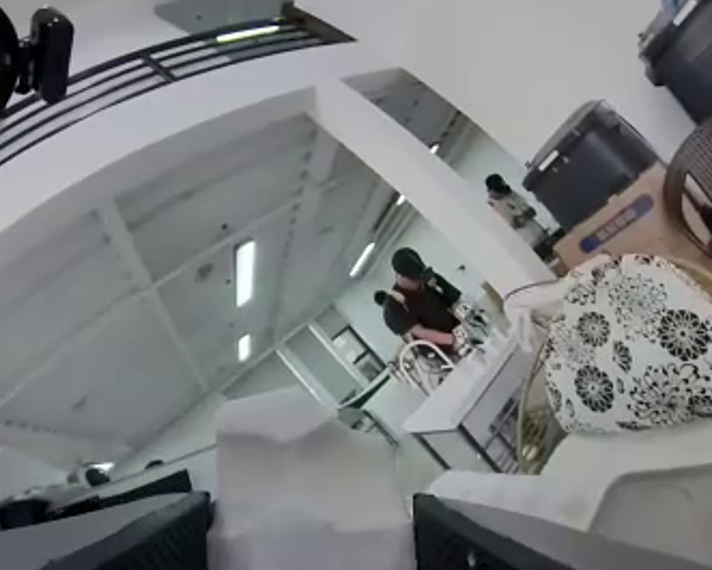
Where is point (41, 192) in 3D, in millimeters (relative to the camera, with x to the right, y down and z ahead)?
(-1315, -464, 1019)

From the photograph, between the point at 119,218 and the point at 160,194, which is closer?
the point at 119,218

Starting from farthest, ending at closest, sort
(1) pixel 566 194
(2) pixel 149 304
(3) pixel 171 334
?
1. (3) pixel 171 334
2. (2) pixel 149 304
3. (1) pixel 566 194

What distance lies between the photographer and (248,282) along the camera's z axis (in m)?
3.24

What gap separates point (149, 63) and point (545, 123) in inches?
104.10

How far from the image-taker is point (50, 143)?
1.14 metres

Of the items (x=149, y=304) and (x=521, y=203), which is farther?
(x=521, y=203)

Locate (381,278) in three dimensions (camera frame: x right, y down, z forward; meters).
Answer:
(0.473, -0.121, 6.004)

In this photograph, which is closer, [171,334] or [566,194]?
[566,194]

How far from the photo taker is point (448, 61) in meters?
2.11

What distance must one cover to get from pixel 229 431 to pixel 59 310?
2459mm

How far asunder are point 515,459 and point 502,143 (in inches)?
78.65

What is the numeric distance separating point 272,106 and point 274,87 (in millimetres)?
137

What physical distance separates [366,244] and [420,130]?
87.13 inches

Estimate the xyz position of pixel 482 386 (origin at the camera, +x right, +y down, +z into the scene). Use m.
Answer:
(0.557, 0.420, 1.339)

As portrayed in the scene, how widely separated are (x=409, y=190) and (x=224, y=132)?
3.550 ft

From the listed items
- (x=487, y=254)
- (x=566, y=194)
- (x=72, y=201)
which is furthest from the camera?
(x=487, y=254)

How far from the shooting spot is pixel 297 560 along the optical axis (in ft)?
0.21

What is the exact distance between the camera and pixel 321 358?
16.966ft

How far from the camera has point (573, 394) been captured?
61.0cm

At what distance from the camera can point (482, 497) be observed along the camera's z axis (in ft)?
1.40

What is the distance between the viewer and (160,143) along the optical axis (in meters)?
1.35

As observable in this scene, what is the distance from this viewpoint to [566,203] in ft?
4.87
